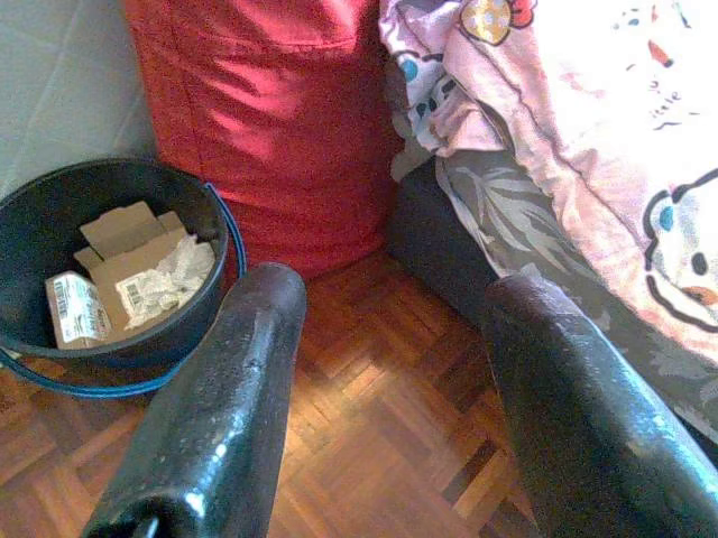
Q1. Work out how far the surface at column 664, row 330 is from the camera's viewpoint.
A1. Approx. 471 mm.

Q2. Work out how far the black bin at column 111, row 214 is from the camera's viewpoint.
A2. Approx. 670 mm.

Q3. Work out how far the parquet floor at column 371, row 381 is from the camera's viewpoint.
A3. Approx. 798 mm.

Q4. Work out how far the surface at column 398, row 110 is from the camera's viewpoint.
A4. Approx. 645 mm.

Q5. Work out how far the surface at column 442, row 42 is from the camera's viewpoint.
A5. Approx. 574 mm.

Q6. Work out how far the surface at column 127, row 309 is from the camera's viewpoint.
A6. Approx. 682 mm.

